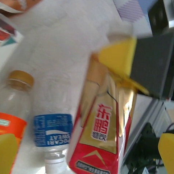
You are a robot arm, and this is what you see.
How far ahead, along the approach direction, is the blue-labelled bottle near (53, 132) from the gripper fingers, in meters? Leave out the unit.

0.092

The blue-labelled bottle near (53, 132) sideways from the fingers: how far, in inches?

2.0 to the left

